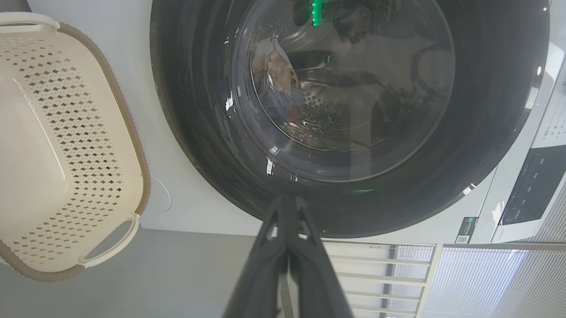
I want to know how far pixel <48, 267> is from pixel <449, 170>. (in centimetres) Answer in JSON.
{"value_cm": 52.4}
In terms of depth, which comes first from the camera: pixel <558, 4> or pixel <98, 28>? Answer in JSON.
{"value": "pixel <558, 4>"}
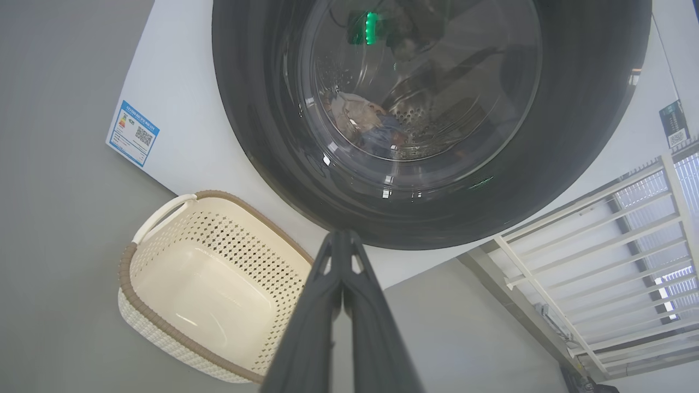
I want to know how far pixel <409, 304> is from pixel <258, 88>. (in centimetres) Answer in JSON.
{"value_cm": 80.3}
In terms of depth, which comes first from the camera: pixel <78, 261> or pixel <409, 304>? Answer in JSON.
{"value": "pixel <78, 261>"}
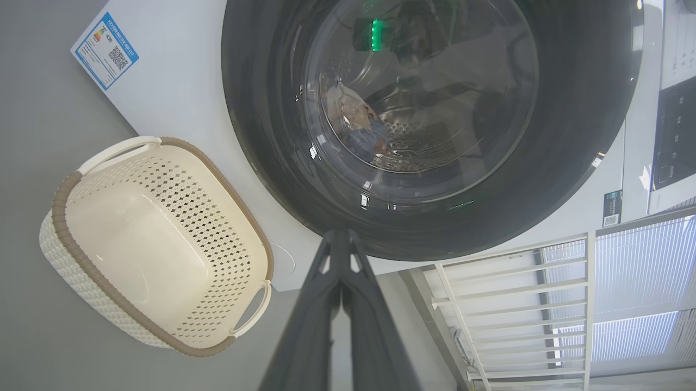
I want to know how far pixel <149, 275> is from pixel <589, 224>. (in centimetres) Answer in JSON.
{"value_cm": 68.9}
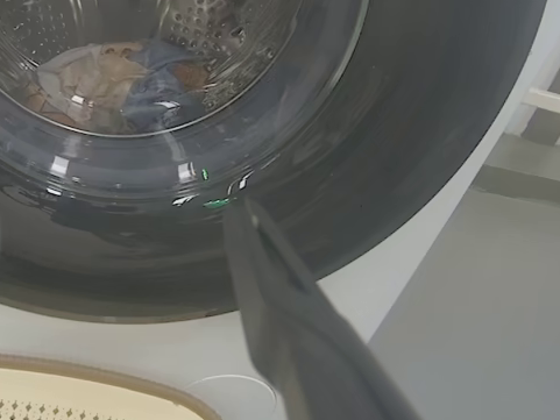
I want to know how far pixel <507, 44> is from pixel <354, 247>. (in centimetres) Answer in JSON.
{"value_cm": 15.6}
